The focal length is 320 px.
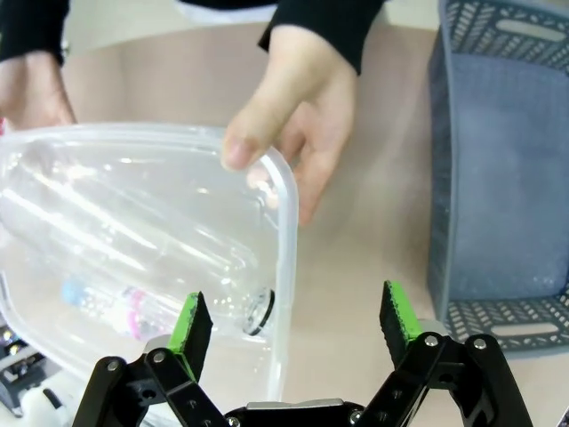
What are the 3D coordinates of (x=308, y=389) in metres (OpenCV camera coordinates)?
(0.032, 0.229, 0.397)

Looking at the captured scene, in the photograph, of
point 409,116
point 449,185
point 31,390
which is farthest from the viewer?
point 31,390

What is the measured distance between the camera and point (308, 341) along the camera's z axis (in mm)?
388

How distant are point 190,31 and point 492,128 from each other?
39.8 centimetres

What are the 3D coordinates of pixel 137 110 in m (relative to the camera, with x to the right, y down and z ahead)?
(-0.208, -0.154, 0.406)

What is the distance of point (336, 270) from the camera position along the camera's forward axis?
0.368m

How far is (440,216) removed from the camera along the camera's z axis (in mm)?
276

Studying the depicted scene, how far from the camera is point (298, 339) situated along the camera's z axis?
0.391m

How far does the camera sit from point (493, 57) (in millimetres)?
287

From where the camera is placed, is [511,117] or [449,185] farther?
[511,117]

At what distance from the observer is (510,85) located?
28.7 cm

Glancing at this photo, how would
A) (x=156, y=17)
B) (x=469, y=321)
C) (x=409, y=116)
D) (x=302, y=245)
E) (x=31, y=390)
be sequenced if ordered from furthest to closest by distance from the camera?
1. (x=156, y=17)
2. (x=31, y=390)
3. (x=302, y=245)
4. (x=409, y=116)
5. (x=469, y=321)

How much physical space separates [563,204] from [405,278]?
22.6 centimetres

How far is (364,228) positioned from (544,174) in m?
0.234

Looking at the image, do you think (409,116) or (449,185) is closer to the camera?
(449,185)

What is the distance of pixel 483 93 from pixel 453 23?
0.100 meters

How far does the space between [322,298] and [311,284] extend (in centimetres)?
2.2

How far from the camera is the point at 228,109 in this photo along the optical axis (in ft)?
1.226

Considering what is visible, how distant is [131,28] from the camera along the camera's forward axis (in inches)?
49.92

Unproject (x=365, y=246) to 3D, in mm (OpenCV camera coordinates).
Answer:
(91, 30, 356)

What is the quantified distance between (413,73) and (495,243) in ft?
0.702

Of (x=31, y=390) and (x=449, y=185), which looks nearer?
(x=449, y=185)

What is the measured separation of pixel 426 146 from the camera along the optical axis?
12.72 inches
